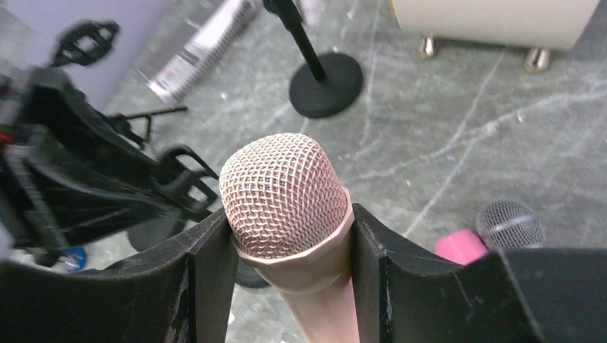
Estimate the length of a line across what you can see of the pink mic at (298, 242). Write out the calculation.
Physical size ≈ 4.2 cm
Edge pixels: (240, 257), (349, 230)
Apparent size = sqrt((349 - 240)^2 + (257 - 230)^2) = 112 px
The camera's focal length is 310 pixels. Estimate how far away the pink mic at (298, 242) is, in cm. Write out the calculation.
Depth = focal length * physical size / apparent size = 310 * 4.2 / 112 = 11.6 cm
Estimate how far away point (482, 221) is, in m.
0.280
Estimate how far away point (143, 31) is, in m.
0.736
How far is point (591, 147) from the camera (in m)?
0.302
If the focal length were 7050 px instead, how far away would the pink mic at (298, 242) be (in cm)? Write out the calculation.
Depth = focal length * physical size / apparent size = 7050 * 4.2 / 112 = 264.4 cm
